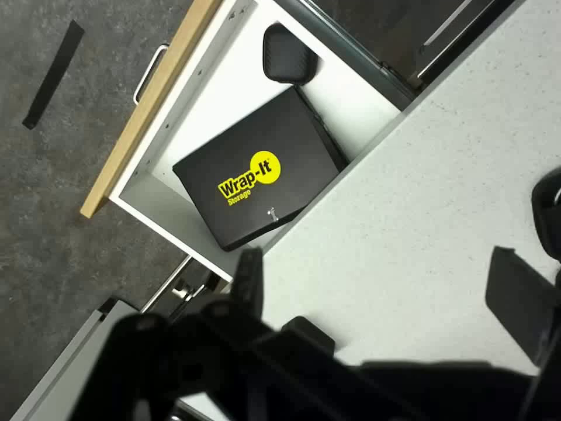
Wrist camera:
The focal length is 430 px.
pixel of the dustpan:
not in this picture
small black case pixel:
(x=290, y=53)
